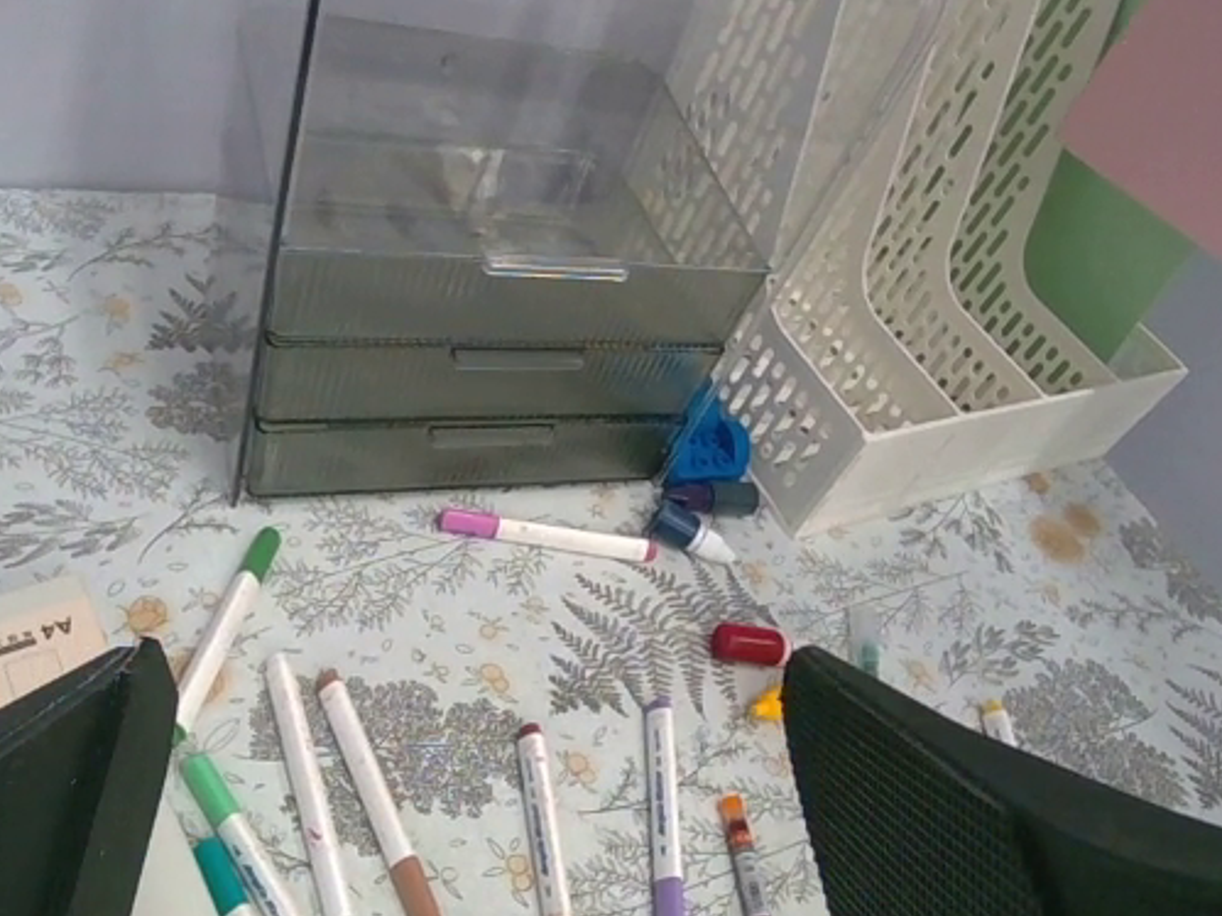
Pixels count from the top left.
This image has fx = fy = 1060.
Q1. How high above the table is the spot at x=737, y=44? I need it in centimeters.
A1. 20.8

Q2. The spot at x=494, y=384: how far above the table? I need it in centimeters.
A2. 8.5

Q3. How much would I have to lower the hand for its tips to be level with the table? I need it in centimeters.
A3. 30.4

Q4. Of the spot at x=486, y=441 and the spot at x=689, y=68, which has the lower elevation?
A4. spot at x=486, y=441

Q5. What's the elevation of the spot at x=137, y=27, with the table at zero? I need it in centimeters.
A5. 10.7

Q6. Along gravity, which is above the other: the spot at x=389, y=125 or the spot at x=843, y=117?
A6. spot at x=843, y=117

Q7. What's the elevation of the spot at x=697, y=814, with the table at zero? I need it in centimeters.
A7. 0.0

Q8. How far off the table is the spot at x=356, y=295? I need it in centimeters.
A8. 14.0

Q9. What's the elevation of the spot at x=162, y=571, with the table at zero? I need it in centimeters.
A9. 0.0

